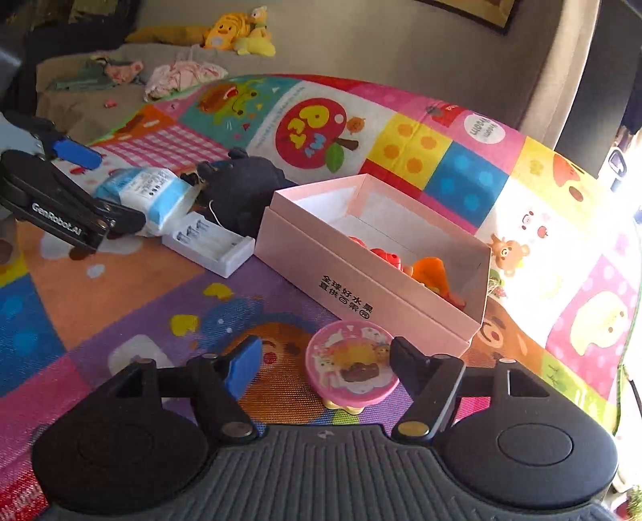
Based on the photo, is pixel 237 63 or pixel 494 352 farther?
pixel 237 63

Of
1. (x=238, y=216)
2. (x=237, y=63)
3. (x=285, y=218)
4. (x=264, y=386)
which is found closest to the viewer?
(x=264, y=386)

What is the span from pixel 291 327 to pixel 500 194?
34.9 centimetres

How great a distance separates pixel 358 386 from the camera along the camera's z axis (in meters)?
0.133

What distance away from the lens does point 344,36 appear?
1.038 meters

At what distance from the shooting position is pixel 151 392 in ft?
0.205

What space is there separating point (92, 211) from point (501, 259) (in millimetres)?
473

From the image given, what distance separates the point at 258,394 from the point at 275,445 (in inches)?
5.18

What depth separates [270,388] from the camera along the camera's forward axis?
0.177 meters

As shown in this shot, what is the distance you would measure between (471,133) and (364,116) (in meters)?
0.171

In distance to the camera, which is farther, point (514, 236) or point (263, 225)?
point (514, 236)

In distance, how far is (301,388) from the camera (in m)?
0.184

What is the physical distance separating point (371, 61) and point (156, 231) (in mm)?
1251

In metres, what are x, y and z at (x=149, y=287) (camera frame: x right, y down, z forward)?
(-0.135, 0.013, 0.202)

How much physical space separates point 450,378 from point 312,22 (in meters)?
1.556

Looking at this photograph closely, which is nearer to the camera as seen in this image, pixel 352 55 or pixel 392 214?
pixel 392 214

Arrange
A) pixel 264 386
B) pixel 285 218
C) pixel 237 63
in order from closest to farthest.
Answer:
pixel 264 386
pixel 285 218
pixel 237 63

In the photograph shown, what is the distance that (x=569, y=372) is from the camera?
0.336 m

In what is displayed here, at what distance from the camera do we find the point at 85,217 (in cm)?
12.1

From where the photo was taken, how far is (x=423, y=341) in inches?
8.30

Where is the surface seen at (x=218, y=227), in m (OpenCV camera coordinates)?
(-0.102, -0.041, 0.272)

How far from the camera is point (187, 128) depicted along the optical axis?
0.506 m

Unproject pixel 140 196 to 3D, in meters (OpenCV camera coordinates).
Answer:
(-0.158, -0.064, 0.216)
